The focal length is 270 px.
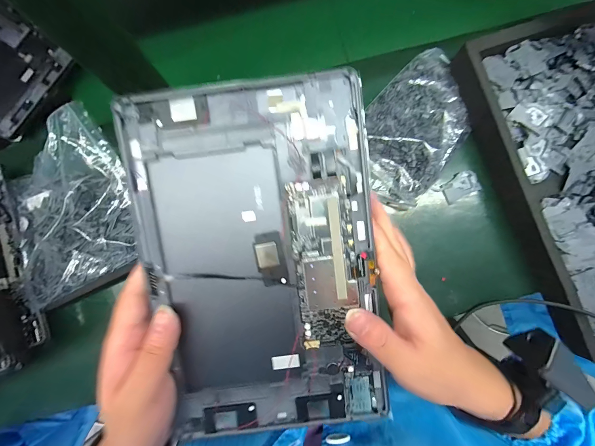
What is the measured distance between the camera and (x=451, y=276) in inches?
14.50

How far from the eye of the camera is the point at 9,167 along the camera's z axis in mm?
367

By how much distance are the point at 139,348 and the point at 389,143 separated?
36.6cm

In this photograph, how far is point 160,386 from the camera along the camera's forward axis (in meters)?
0.18

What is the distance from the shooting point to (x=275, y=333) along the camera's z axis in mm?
204

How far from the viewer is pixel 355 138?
187 mm

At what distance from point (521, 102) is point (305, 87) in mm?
352

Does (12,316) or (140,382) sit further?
(12,316)

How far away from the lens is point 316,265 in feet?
0.64

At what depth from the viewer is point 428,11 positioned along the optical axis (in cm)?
42.2

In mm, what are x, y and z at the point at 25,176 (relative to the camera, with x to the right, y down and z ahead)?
(-378, -65, 372)

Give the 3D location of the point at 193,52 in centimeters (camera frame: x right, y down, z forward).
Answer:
(-15.1, -24.8, 39.2)

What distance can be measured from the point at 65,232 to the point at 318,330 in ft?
1.17

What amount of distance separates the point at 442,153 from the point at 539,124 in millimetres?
130

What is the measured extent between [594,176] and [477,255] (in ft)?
0.60

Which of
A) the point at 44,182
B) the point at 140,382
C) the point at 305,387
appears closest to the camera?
the point at 140,382

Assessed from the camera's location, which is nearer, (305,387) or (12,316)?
(305,387)

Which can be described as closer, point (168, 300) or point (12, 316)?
point (168, 300)

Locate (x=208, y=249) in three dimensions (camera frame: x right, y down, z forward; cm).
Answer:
(-6.7, 2.0, 20.2)

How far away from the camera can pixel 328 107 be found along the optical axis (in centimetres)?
18.4

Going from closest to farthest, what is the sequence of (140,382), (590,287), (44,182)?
1. (140,382)
2. (590,287)
3. (44,182)

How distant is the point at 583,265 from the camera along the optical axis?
332 millimetres

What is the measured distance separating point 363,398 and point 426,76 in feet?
1.36
